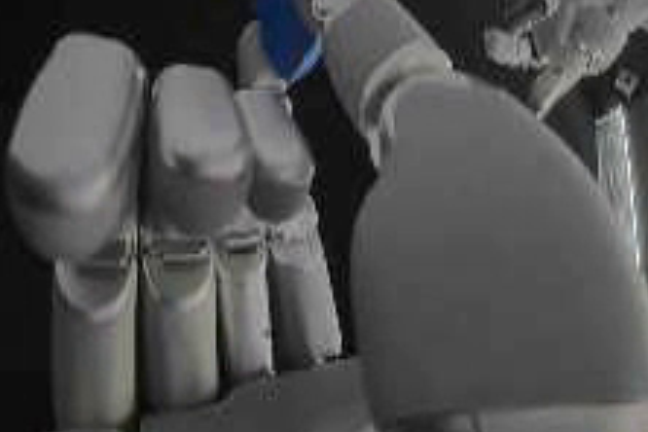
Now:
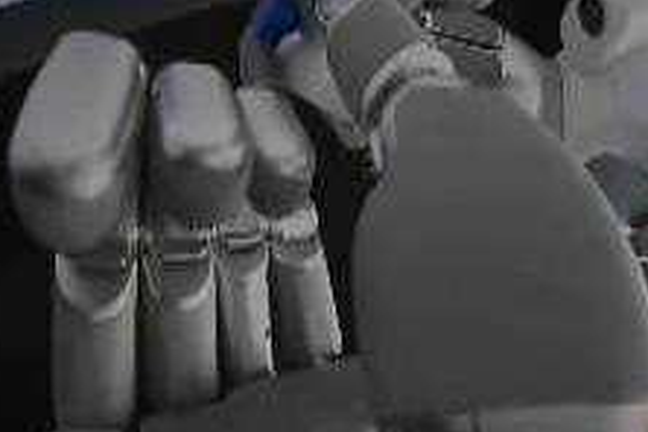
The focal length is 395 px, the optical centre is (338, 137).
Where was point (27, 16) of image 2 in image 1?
out of view
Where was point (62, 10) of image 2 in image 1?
out of view
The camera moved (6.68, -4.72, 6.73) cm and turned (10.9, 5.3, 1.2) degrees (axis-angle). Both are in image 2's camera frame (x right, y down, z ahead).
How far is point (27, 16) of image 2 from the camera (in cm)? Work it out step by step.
Match in image 1: out of view, so can't triangulate
Depth ≈ 17.6 cm
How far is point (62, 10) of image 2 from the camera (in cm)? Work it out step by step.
Match in image 1: out of view, so can't triangulate
Depth ≈ 19.8 cm
